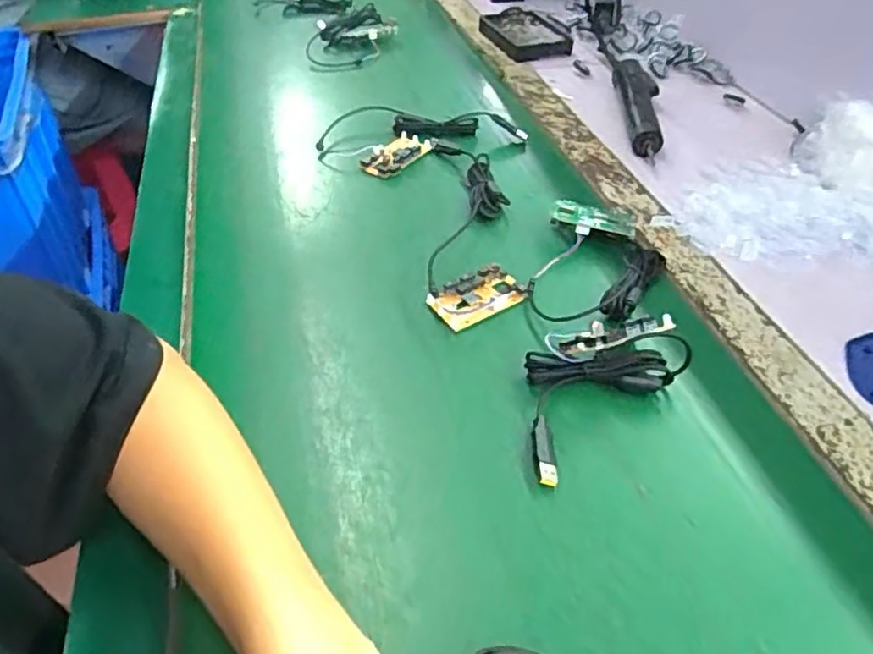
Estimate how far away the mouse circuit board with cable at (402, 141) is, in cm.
74.0
